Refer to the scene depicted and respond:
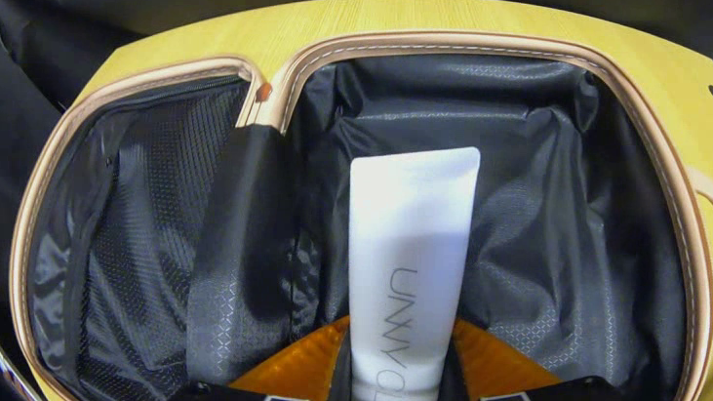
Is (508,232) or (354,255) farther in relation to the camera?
(508,232)

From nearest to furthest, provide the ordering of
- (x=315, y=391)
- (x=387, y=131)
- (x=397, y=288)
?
(x=315, y=391), (x=397, y=288), (x=387, y=131)

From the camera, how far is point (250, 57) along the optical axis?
0.26 meters

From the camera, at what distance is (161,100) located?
0.18 m

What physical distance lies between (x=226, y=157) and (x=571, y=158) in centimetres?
19.9

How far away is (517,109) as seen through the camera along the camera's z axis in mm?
181

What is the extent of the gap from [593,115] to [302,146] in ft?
0.60

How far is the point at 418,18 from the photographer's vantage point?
258mm

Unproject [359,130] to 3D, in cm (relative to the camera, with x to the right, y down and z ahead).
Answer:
(0.1, -5.1, 19.3)

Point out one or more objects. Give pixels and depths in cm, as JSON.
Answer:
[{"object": "white tube", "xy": [410, 272], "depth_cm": 10.3}]

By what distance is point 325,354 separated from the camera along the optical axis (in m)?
0.11

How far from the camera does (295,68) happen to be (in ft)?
0.48

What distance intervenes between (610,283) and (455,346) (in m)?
0.10

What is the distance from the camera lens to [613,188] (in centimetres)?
13.2

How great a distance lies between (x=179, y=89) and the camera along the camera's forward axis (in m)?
0.17

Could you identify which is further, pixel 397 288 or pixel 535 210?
pixel 535 210

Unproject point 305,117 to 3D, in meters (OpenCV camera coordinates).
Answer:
(-0.029, -0.051, 0.164)

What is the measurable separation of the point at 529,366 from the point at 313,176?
0.477ft
